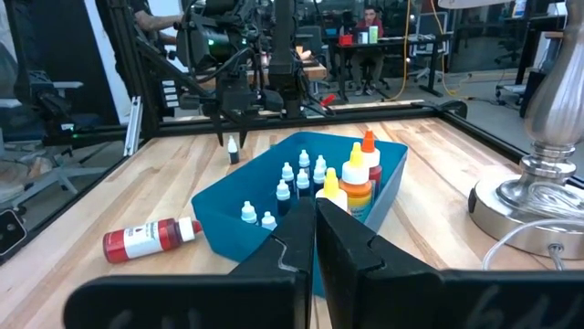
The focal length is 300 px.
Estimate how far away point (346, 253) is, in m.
0.071
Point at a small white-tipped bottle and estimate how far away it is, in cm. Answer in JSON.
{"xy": [248, 210], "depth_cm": 34.4}
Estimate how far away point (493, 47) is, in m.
4.113
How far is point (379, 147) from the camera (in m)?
0.430
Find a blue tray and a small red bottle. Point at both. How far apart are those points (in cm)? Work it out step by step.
Blue tray: pixel (235, 238), depth ≈ 30.3 cm
Small red bottle: pixel (139, 241), depth ≈ 33.0 cm
Difference across the image ≈ 11.3 cm
Depth difference = 33.0 - 30.3 = 2.7 cm
Straight-line distance = √(difference across the image² + depth difference²) = √(11.3² + 2.7²) = 11.6 cm
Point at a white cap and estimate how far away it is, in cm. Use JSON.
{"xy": [283, 191], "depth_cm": 38.8}
